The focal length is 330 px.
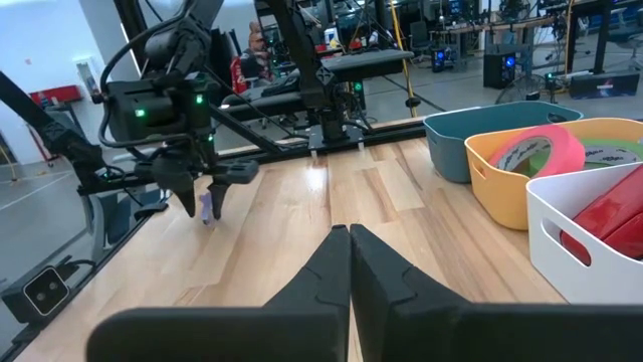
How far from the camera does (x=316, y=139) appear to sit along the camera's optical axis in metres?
0.780

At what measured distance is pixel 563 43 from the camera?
136.10 inches

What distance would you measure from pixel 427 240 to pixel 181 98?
36.3cm

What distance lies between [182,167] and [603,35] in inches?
177.17

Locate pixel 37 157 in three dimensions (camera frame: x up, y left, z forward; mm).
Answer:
(300, 3352, 3831)

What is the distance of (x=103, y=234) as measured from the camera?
131.0 cm

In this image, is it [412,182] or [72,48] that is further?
[72,48]

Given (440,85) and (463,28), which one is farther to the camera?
(440,85)

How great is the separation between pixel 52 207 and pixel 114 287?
3099 mm

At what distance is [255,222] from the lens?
0.510 meters

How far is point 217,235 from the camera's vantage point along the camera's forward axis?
0.494 meters

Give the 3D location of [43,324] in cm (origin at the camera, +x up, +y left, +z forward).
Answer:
(-16.0, 31.3, 36.6)

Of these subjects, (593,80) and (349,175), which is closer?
(349,175)

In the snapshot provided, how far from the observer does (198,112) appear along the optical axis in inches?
17.52

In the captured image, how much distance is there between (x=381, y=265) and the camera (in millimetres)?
76

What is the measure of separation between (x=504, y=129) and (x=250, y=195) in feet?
1.557

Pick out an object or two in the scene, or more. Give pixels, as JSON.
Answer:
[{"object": "pink roll", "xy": [543, 151]}]

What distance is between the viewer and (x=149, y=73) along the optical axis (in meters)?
0.435
